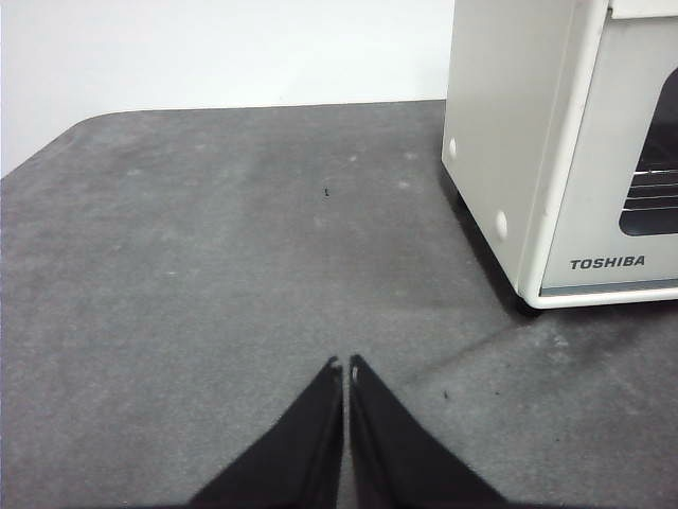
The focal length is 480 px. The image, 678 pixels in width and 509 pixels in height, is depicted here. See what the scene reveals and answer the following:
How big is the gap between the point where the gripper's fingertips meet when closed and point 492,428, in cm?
13.8

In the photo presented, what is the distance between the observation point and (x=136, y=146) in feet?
1.897

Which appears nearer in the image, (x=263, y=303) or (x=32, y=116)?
(x=263, y=303)

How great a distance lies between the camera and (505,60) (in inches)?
10.62

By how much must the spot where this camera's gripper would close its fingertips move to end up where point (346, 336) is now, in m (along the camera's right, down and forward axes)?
(0.000, 0.023, 0.161)

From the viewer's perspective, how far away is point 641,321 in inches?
11.60

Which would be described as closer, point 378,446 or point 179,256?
point 378,446

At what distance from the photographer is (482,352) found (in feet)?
0.912

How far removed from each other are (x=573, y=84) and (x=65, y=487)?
287mm

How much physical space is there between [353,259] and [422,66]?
40.9 centimetres

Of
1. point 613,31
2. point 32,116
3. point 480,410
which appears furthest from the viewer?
point 32,116

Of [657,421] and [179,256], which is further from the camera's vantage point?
[179,256]

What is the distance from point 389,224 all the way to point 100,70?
49.6 centimetres

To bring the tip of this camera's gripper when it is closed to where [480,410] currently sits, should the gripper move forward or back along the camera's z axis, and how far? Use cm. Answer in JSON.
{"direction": "forward", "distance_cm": 11.2}

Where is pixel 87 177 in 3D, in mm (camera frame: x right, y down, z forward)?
(-272, -81, 507)

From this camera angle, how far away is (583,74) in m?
0.203

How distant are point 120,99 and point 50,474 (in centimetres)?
58.0

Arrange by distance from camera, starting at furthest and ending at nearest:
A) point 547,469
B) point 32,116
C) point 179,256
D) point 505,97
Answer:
point 32,116, point 179,256, point 505,97, point 547,469

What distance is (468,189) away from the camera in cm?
35.6

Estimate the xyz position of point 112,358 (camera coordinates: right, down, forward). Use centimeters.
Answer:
(-13.8, 6.1, 28.6)

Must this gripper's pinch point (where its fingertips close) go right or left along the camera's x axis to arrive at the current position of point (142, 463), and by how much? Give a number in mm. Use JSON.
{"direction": "left", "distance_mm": 96}

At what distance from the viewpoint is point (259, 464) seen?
0.073 metres

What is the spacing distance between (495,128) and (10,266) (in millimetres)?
368

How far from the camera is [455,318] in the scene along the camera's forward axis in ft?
0.998

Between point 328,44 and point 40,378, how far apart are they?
1.736ft

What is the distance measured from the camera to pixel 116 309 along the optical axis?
324mm

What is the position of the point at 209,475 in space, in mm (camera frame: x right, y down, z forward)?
(-63, 101, 222)
